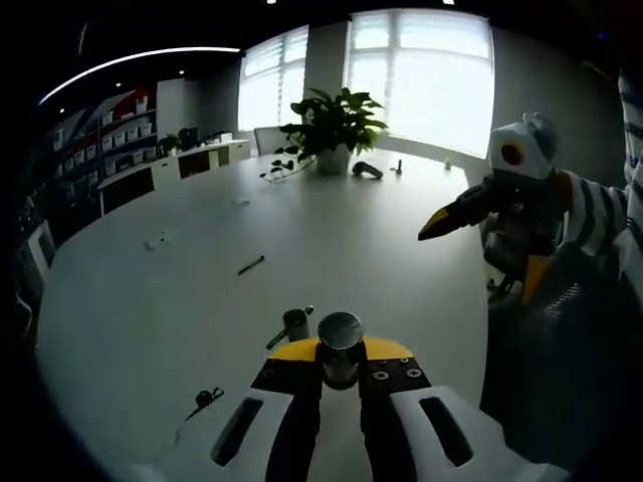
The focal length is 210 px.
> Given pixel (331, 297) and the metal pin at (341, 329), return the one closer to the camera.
The metal pin at (341, 329)
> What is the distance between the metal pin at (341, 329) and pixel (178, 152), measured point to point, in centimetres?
~357.4 cm
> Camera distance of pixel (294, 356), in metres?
~0.085 m
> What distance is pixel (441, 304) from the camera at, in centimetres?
~25.5 cm
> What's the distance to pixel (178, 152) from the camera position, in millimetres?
~2321 mm
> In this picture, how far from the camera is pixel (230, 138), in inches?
~121.7 in
